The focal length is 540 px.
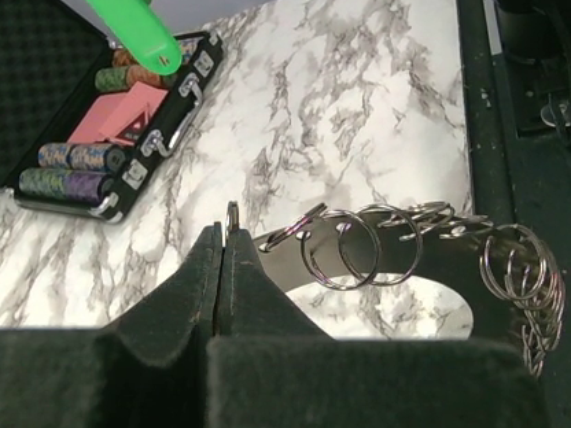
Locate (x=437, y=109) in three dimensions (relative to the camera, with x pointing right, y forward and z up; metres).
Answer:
(0.141, 0.507, 0.099)

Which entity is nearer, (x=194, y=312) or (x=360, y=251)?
(x=194, y=312)

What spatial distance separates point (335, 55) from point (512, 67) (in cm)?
20.5

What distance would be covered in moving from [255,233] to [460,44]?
28.1 cm

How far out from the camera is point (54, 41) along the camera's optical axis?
77.2cm

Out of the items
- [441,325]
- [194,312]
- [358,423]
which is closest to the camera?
[358,423]

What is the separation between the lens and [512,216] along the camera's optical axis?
41.9 centimetres

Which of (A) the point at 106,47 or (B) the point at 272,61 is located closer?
(B) the point at 272,61

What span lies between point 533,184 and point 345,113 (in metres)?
0.203

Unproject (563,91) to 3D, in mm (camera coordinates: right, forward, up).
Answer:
(225, 442, 100)

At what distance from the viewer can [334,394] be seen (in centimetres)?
3.3

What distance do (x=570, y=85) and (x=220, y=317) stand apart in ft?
1.428

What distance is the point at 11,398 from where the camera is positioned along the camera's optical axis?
31mm

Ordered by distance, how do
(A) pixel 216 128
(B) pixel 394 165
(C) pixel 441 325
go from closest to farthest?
(C) pixel 441 325 < (B) pixel 394 165 < (A) pixel 216 128

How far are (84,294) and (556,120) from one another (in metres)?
0.479

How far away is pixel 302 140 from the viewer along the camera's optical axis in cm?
56.1

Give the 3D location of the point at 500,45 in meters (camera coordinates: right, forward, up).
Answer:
(0.205, 0.514, 0.161)

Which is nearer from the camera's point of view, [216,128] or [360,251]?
[360,251]

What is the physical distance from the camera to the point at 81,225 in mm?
644

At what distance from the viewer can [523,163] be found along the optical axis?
1.434 feet

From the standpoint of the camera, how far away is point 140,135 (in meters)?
0.625

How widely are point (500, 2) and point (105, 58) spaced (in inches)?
23.57

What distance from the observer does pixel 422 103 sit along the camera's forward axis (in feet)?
1.699
